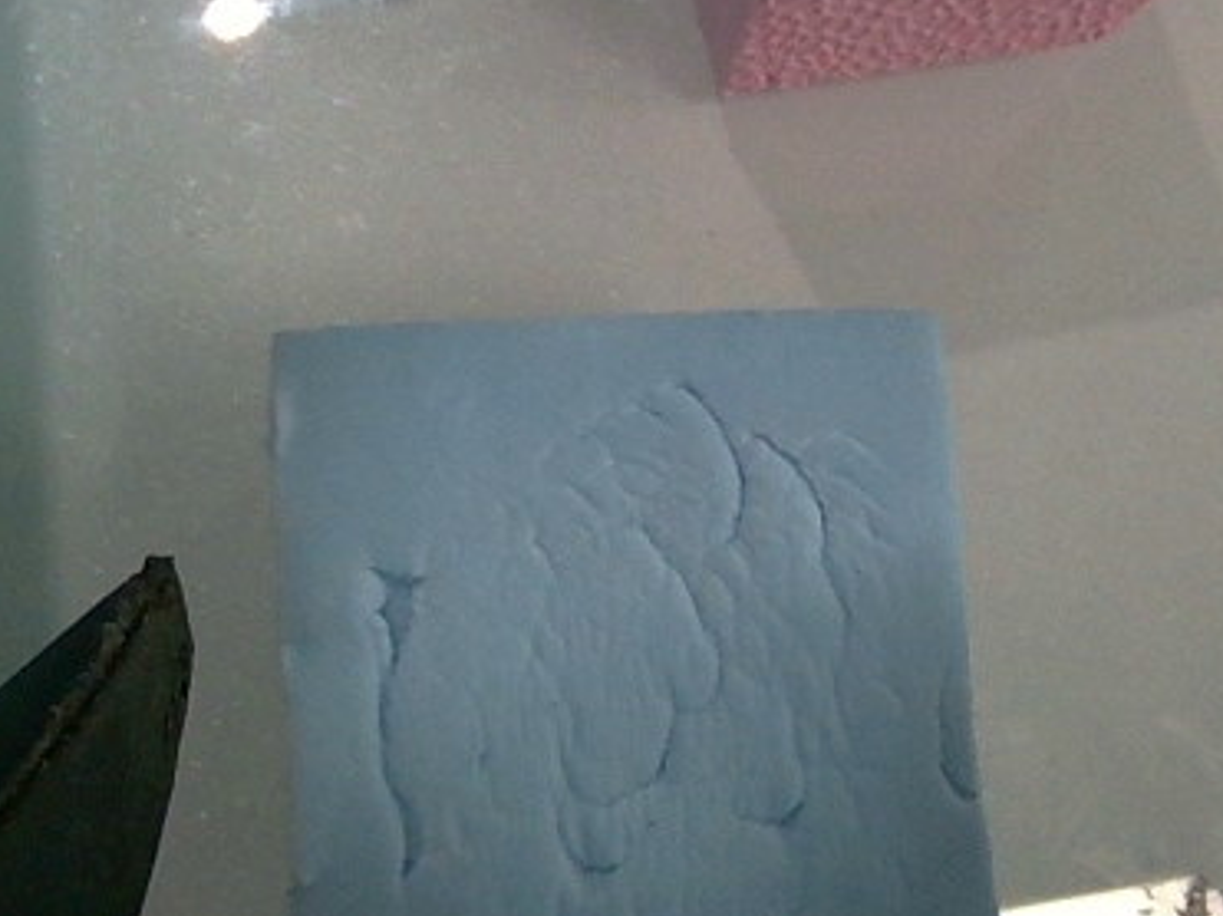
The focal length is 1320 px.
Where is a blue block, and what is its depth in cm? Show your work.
Position in the image: (624, 591)
Edges: (290, 697), (968, 674)
Size in the image = sqrt((968 - 290)**2 + (697 - 674)**2) = 678 px
Real size ~ 5.5 cm
Depth = focal length * real size / size in the image = 1320 * 5.5 / 678 = 10.7 cm
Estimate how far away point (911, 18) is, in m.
0.174
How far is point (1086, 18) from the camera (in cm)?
18.3
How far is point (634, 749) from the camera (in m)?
0.104
